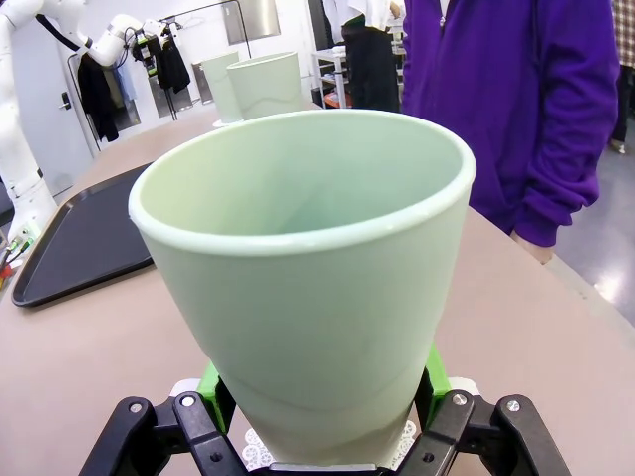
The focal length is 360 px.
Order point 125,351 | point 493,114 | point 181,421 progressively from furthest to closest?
point 493,114 > point 125,351 > point 181,421

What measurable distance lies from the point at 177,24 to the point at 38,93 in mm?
1658

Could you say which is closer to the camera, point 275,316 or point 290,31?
point 275,316

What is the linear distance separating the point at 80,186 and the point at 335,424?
0.799 meters

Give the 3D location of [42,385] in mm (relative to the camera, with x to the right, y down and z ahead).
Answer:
(-244, 129, 234)

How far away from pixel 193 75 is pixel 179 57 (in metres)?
0.330

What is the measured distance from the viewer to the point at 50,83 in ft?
8.832

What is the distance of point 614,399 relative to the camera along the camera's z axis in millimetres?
149

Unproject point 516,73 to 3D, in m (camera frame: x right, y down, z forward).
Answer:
(0.277, -0.232, 0.415)

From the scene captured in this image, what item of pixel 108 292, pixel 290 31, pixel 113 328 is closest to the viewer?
pixel 113 328

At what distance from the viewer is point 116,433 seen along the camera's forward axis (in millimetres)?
75

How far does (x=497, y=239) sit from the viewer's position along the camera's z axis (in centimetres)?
29.5

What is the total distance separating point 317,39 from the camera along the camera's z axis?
3.970m

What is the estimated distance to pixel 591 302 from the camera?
1.243 m

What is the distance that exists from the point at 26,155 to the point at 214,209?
914mm

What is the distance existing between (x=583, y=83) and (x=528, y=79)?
0.082m

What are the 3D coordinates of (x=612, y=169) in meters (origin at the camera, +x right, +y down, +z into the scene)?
(2.301, -0.552, 2.123)

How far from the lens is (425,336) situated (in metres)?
0.080

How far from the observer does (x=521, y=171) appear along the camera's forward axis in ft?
1.546

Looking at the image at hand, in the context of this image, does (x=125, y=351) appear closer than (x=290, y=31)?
Yes

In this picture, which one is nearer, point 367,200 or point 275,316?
point 275,316

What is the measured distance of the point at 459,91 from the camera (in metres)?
0.497

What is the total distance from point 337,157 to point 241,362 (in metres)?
0.070
